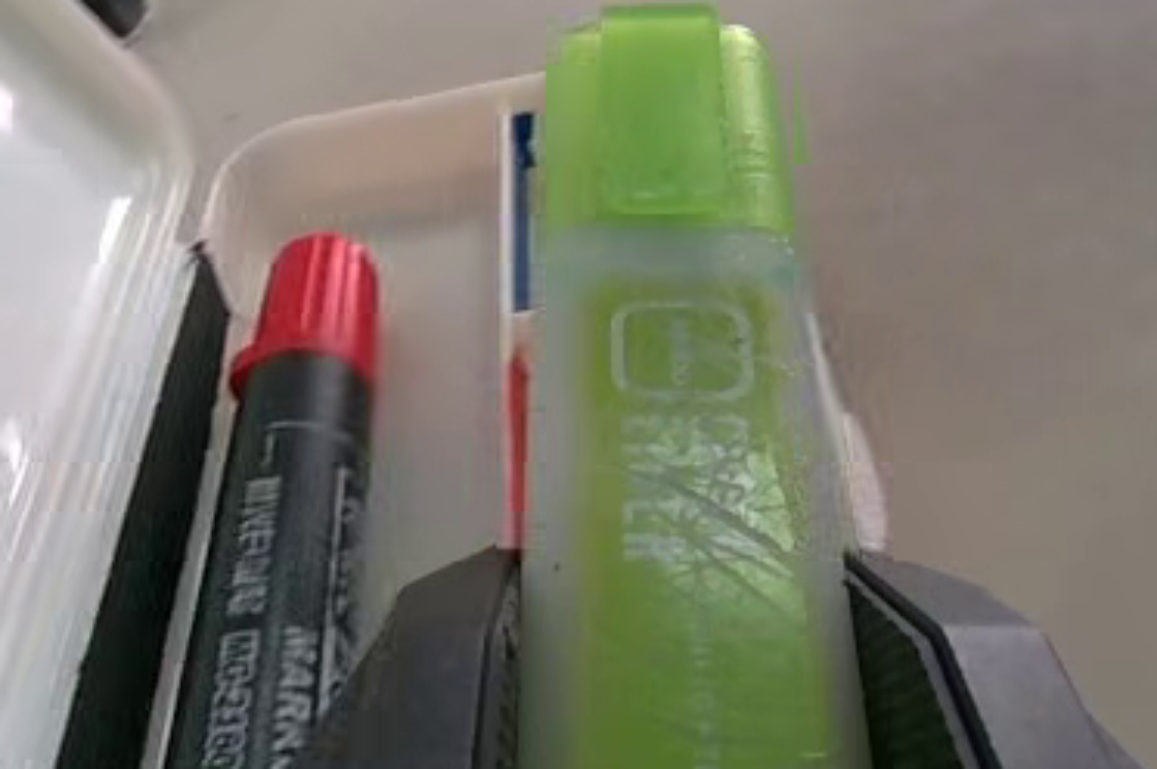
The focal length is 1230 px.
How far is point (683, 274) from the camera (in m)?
0.106
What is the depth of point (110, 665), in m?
0.148
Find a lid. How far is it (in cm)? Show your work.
Position in the image: (662, 94)
Opposite edges: (548, 114), (777, 120)
Size in pixels = √((777 - 548)² + (120 - 114)²) = 229 px
Actual size ≈ 2.3 cm
Distance from the camera = focal length · actual size / size in pixels = 1230 · 2.3 / 229 = 12.4 cm
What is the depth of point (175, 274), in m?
0.183
